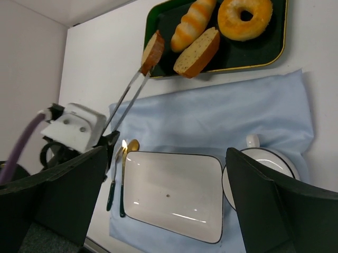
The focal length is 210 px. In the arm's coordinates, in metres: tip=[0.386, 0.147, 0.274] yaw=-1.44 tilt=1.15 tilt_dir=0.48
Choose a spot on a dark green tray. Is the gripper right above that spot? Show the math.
Dark green tray: at (264, 53)
Going straight down, the gripper lands at: (261, 155)
Offset right in the image ≈ 0.019 m
Offset up in the image ≈ 0.173 m
Image right, in the arm's axes = (cos(yaw), sin(yaw)) = (cos(-1.44), sin(-1.44)) = (0.130, -0.991)
Image up, in the arm's axes = (-sin(yaw), cos(yaw)) = (0.991, 0.130)
Move = offset right × image right + offset up × image up = 0.019 × (0.130, -0.991) + 0.173 × (0.991, 0.130) = (0.174, 0.004) m
New position = tip + move = (0.386, 0.147) + (0.174, 0.004) = (0.560, 0.151) m
Distance to move = √(0.174² + 0.004²) = 0.174 m
Lined up (within 0.02 m)? 0.174 ≥ 0.02, so no
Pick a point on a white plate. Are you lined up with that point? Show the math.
White plate: at (175, 195)
Going straight down, the gripper lands at: (261, 155)
Offset right in the image ≈ -0.172 m
Offset up in the image ≈ -0.082 m
Image right, in the arm's axes = (cos(yaw), sin(yaw)) = (cos(-1.44), sin(-1.44)) = (0.130, -0.991)
Image up, in the arm's axes = (-sin(yaw), cos(yaw)) = (0.991, 0.130)
Move = offset right × image right + offset up × image up = -0.172 × (0.130, -0.991) + (-0.082) × (0.991, 0.130) = (-0.104, 0.160) m
New position = tip + move = (0.386, 0.147) + (-0.104, 0.160) = (0.282, 0.307) m
Distance to move = √((-0.104)² + 0.160²) = 0.191 m
Lined up (within 0.02 m)? 0.191 ≥ 0.02, so no
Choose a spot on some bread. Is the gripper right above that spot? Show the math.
Bread: at (151, 51)
Going straight down, the gripper lands at: (261, 155)
Offset right in the image ≈ -0.159 m
Offset up in the image ≈ 0.193 m
Image right, in the arm's axes = (cos(yaw), sin(yaw)) = (cos(-1.44), sin(-1.44)) = (0.130, -0.991)
Image up, in the arm's axes = (-sin(yaw), cos(yaw)) = (0.991, 0.130)
Move = offset right × image right + offset up × image up = -0.159 × (0.130, -0.991) + 0.193 × (0.991, 0.130) = (0.171, 0.183) m
New position = tip + move = (0.386, 0.147) + (0.171, 0.183) = (0.557, 0.330) m
Distance to move = √(0.171² + 0.183²) = 0.250 m
Lined up (within 0.02 m)? 0.250 ≥ 0.02, so no
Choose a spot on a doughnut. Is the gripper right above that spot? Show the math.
Doughnut: at (244, 16)
Going straight down, the gripper lands at: (261, 155)
Offset right in the image ≈ -0.007 m
Offset up in the image ≈ 0.246 m
Image right, in the arm's axes = (cos(yaw), sin(yaw)) = (cos(-1.44), sin(-1.44)) = (0.130, -0.991)
Image up, in the arm's axes = (-sin(yaw), cos(yaw)) = (0.991, 0.130)
Move = offset right × image right + offset up × image up = -0.007 × (0.130, -0.991) + 0.246 × (0.991, 0.130) = (0.243, 0.039) m
New position = tip + move = (0.386, 0.147) + (0.243, 0.039) = (0.629, 0.186) m
Distance to move = √(0.243² + 0.039²) = 0.246 m
Lined up (within 0.02 m)? 0.246 ≥ 0.02, so no
